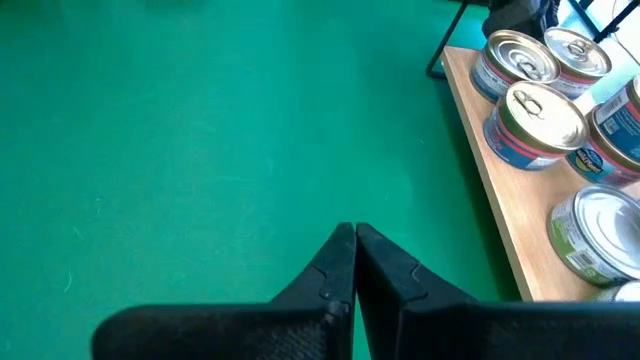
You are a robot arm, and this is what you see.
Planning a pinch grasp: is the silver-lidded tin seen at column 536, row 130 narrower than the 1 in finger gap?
No
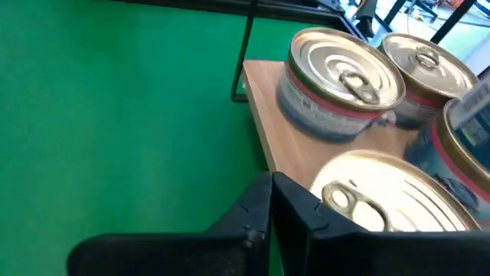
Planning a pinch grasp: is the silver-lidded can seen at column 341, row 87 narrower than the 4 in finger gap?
Yes
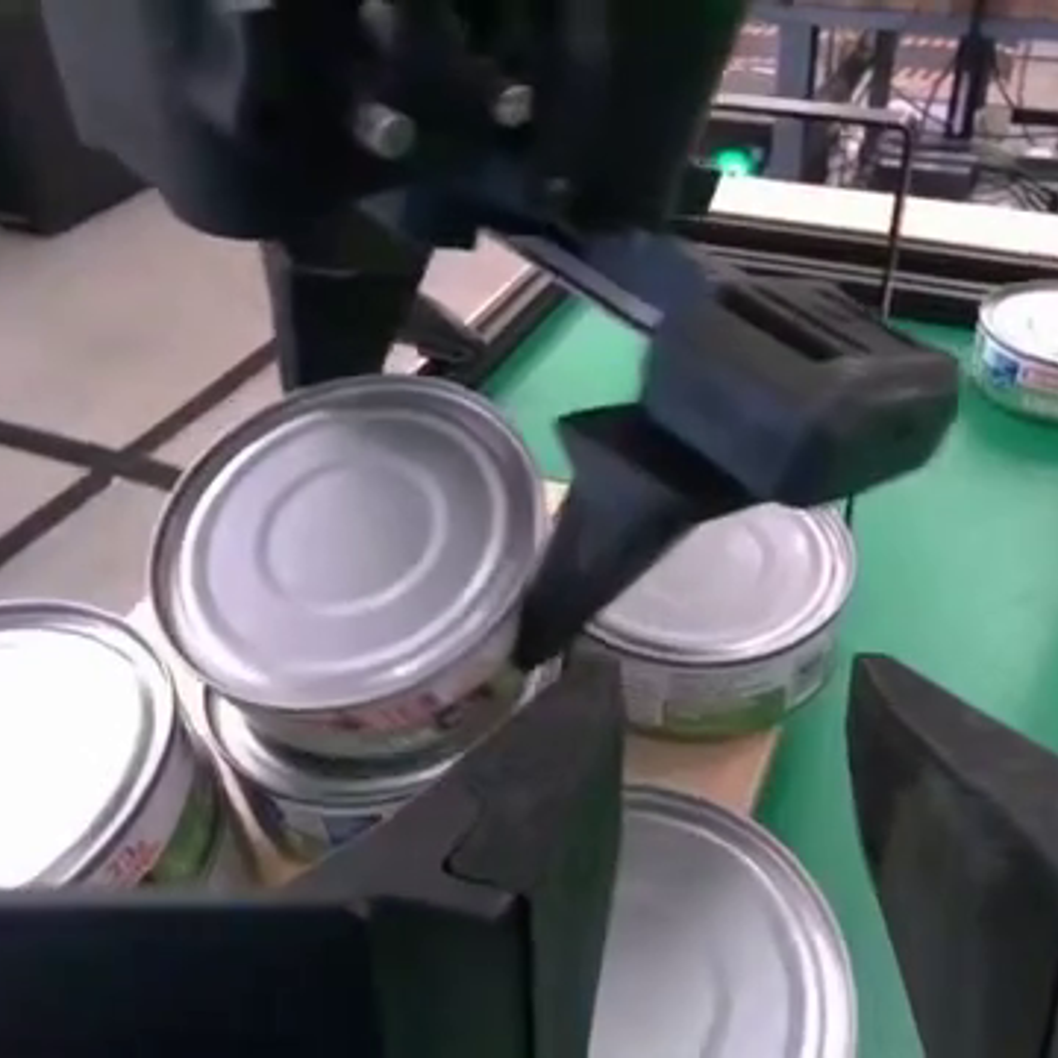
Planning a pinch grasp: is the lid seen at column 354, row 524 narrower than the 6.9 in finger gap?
Yes
